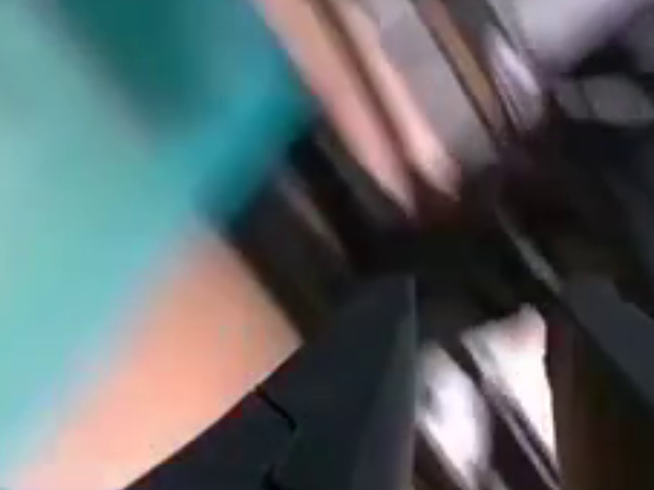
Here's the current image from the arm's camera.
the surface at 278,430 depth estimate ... 7 cm
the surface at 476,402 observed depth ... 41 cm
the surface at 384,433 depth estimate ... 8 cm
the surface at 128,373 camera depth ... 26 cm
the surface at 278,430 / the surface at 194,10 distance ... 21 cm
